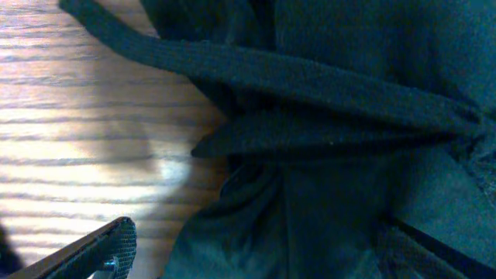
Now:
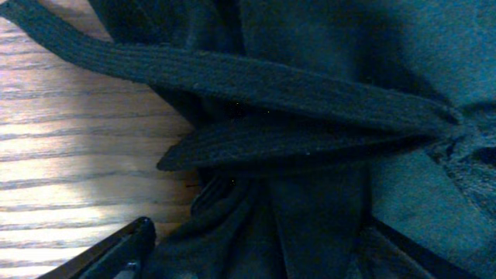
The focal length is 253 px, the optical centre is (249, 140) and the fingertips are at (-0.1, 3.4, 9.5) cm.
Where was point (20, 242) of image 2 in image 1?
[68, 213]
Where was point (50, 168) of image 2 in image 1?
[96, 149]
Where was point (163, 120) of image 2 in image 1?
[199, 110]
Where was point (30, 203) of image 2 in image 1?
[78, 179]
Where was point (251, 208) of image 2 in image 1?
[275, 194]
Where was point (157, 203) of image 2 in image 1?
[188, 186]
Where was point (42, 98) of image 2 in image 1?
[92, 86]
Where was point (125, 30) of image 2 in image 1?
[170, 28]
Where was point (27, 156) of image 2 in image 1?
[77, 138]
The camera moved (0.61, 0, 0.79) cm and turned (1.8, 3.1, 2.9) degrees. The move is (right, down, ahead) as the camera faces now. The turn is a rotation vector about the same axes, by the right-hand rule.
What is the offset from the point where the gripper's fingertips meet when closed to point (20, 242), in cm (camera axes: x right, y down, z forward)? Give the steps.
Match in image 1: (68, 213)
Lens distortion: small
With the camera's turn undone = (68, 213) rotated by (-1.8, -3.1, -2.9) degrees = (49, 235)
Disparity in x = 49 - 20 = 29 px
Pixels from centre = 49 - 249 = -200 px
Depth = (focal length * move right - pixels from centre * move ahead) / disparity = (253 * 0.61 - (-200) * 0.79) / 29 = (154.33 - (-158)) / 29 = 312.33 / 29 = 10.8 cm
Right of the camera = (x - centre x) * depth / focal length = (20 - 249) * 10.8 / 253 = -9.8 cm
Down from the camera = (y - centre y) * depth / focal length = (242 - 140) * 10.8 / 253 = 4.4 cm
Offset = (right, down, depth) - fingertips = (-9.8, 4.4, 10.8) - (-0.1, 3.4, 9.5) = (-9.7, 1.0, 1.3) cm
Between the fingers? no
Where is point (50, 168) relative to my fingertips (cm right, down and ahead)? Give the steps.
Match in image 1: (96, 149)
Lens distortion: small
With the camera's turn undone = (96, 149) rotated by (-1.8, -3.1, -2.9) degrees = (77, 166)
Disparity in x = 77 - 50 = 27 px
Pixels from centre = 77 - 249 = -172 px
Depth = (focal length * move right - pixels from centre * move ahead) / disparity = (253 * 0.61 - (-172) * 0.79) / 27 = (154.33 - (-135.88)) / 27 = 290.21 / 27 = 10.7 cm
Right of the camera = (x - centre x) * depth / focal length = (50 - 249) * 10.7 / 253 = -8.4 cm
Down from the camera = (y - centre y) * depth / focal length = (168 - 140) * 10.7 / 253 = 1.2 cm
Offset = (right, down, depth) - fingertips = (-8.4, 1.2, 10.7) - (-0.1, 3.4, 9.5) = (-8.3, -2.2, 1.2) cm
Between the fingers? no
